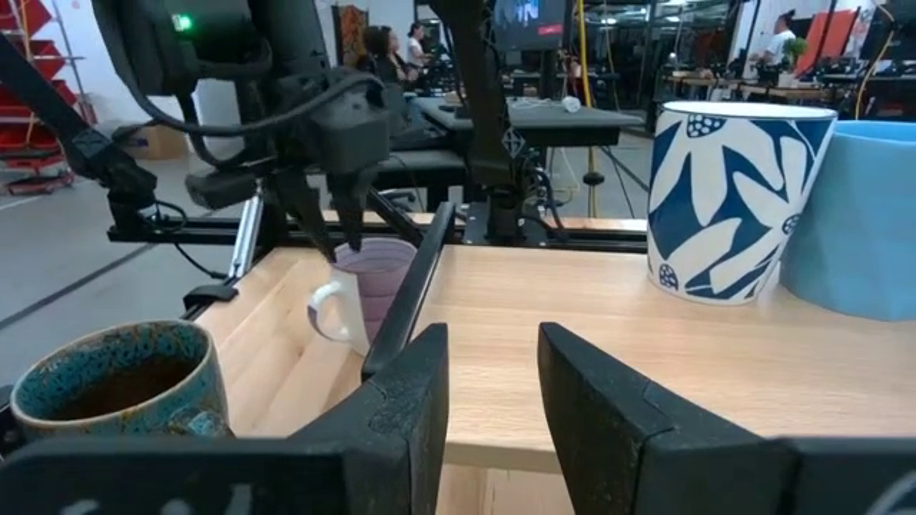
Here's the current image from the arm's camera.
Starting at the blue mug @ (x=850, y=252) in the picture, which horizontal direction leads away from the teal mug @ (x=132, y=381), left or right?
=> right
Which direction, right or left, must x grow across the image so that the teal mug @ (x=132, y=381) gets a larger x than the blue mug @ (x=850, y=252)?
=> left
